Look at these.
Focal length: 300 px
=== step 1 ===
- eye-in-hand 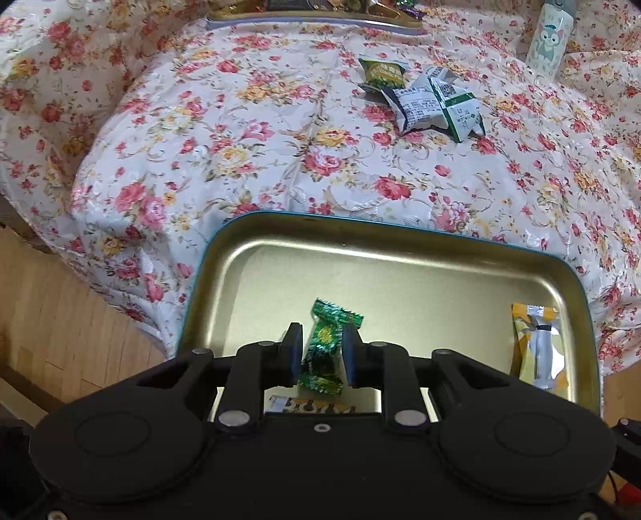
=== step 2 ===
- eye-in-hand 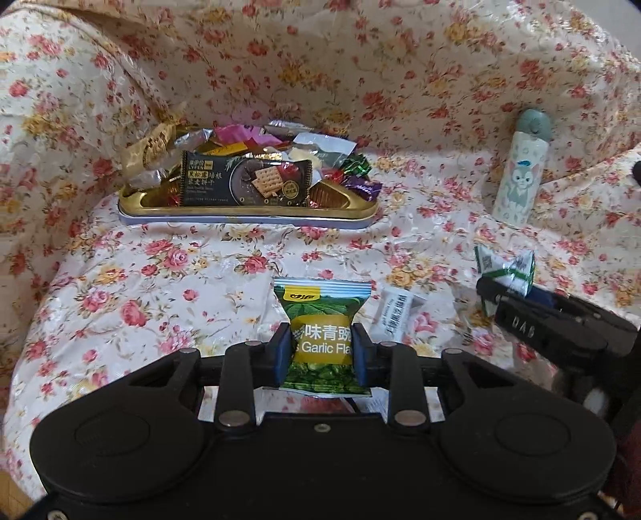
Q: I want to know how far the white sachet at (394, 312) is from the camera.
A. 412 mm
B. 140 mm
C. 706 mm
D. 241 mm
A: D. 241 mm
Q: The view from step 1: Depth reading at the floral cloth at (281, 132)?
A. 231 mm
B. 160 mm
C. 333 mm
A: A. 231 mm
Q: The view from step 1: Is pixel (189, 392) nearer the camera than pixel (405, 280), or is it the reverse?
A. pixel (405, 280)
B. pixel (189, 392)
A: B. pixel (189, 392)
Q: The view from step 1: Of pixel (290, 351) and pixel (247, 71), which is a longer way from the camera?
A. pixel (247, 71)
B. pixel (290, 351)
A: A. pixel (247, 71)
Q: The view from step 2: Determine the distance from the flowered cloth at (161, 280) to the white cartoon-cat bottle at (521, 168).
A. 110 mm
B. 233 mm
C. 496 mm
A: C. 496 mm
